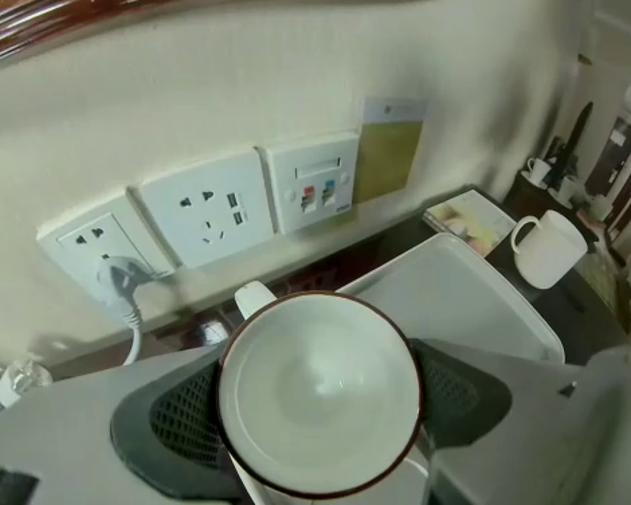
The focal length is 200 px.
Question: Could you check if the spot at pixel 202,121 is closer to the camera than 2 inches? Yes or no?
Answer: No.

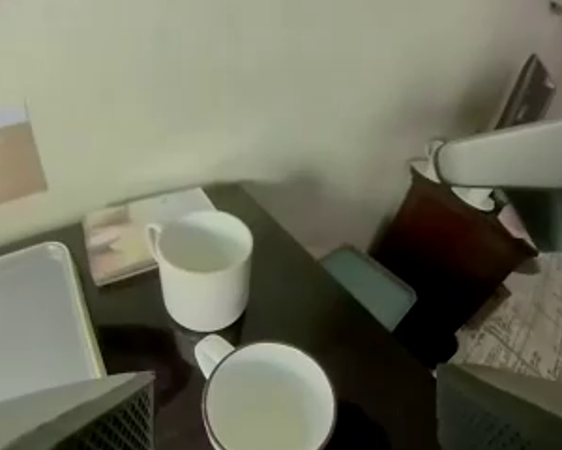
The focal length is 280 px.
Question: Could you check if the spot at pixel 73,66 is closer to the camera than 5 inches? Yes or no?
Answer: No.

